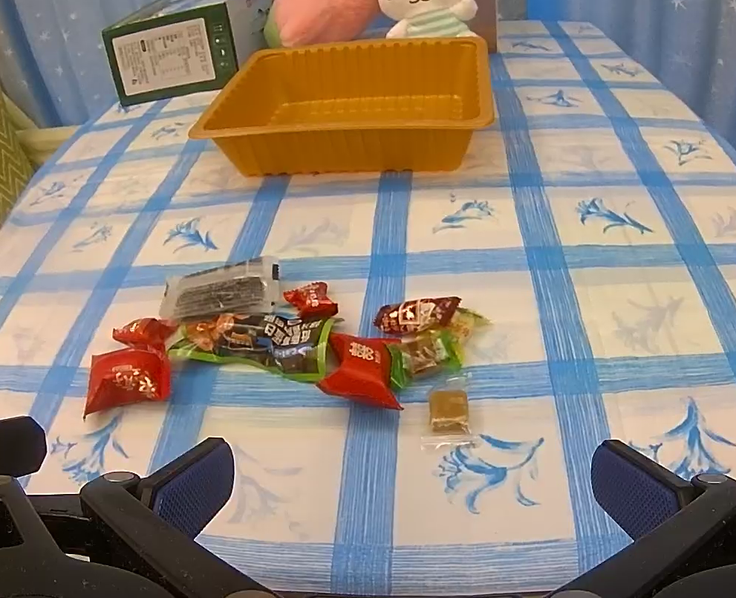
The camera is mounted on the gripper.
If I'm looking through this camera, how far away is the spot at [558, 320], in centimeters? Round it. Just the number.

34

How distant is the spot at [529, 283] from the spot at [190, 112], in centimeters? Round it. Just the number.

53

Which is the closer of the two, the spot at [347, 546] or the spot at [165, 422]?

spot at [347, 546]

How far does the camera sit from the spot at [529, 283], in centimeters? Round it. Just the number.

37

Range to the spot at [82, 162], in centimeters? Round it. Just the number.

63

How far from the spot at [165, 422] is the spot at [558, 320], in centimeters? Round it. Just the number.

26

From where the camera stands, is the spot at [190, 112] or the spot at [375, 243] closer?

spot at [375, 243]

